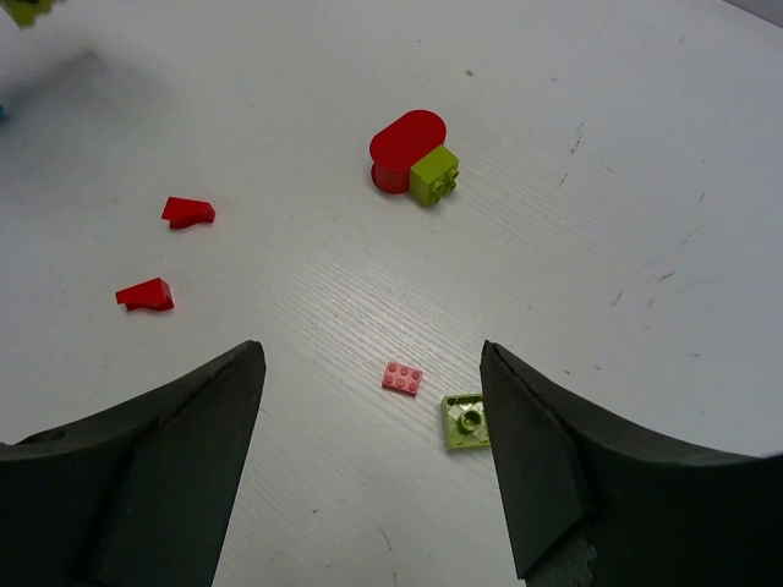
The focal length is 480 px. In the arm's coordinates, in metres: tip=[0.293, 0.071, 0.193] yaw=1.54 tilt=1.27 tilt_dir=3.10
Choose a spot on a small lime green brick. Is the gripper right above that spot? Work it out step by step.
Small lime green brick: at (433, 176)
Going straight down, the gripper lands at: (377, 427)
Offset right in the image ≈ 0.038 m
Offset up in the image ≈ 0.172 m
Image right, in the arm's axes = (cos(yaw), sin(yaw)) = (cos(1.54), sin(1.54)) = (0.031, 1.000)
Image up, in the arm's axes = (-sin(yaw), cos(yaw)) = (-1.000, 0.031)
Move = offset right × image right + offset up × image up = 0.038 × (0.031, 1.000) + 0.172 × (-1.000, 0.031) = (-0.171, 0.043) m
New position = tip + move = (0.293, 0.071) + (-0.171, 0.043) = (0.122, 0.114) m
Distance to move = √((-0.171)² + 0.043²) = 0.176 m
Lined up (within 0.02 m)? 0.176 ≥ 0.02, so no
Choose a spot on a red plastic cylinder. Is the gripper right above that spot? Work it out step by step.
Red plastic cylinder: at (400, 146)
Going straight down, the gripper lands at: (377, 427)
Offset right in the image ≈ 0.014 m
Offset up in the image ≈ 0.198 m
Image right, in the arm's axes = (cos(yaw), sin(yaw)) = (cos(1.54), sin(1.54)) = (0.031, 1.000)
Image up, in the arm's axes = (-sin(yaw), cos(yaw)) = (-1.000, 0.031)
Move = offset right × image right + offset up × image up = 0.014 × (0.031, 1.000) + 0.198 × (-1.000, 0.031) = (-0.198, 0.020) m
New position = tip + move = (0.293, 0.071) + (-0.198, 0.020) = (0.095, 0.091) m
Distance to move = √((-0.198)² + 0.020²) = 0.199 m
Lined up (within 0.02 m)? 0.199 ≥ 0.02, so no
